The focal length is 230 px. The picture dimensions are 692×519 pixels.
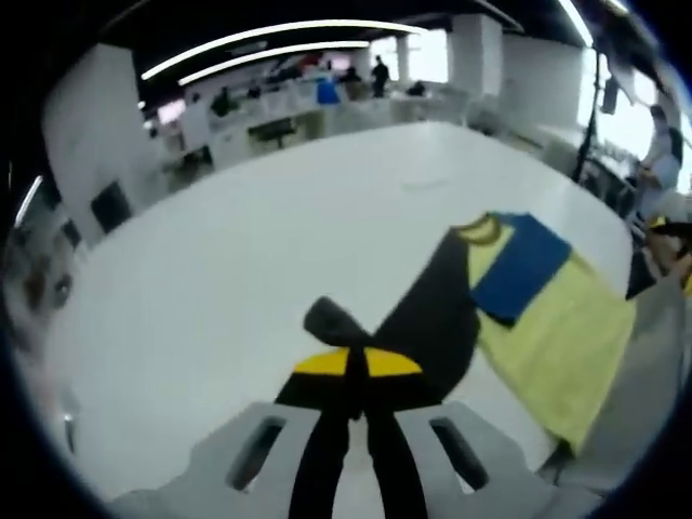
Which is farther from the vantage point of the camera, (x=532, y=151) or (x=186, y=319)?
(x=532, y=151)

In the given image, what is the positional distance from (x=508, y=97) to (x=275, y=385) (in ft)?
16.91

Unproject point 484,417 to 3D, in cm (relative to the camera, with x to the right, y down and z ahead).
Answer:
(14.9, 18.6, 18.0)

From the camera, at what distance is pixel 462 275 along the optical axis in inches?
13.10

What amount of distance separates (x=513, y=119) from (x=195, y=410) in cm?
520.4

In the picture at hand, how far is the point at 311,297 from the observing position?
330mm

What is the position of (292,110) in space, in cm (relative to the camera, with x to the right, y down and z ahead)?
(-60.6, -141.3, 189.3)

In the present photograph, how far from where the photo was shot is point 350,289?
1.107 ft

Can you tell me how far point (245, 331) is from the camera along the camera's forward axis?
293mm

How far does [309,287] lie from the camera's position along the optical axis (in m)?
0.35

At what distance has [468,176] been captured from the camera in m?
0.58

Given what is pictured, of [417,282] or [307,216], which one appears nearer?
[417,282]

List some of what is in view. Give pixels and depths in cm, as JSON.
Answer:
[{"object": "sleeve cuff", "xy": [330, 325], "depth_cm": 13.3}]

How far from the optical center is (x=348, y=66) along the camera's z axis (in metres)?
3.84

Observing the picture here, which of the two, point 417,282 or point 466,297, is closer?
point 466,297

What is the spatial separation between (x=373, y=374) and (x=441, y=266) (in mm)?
297

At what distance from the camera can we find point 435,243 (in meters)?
0.39

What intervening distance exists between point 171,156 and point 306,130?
169.5cm
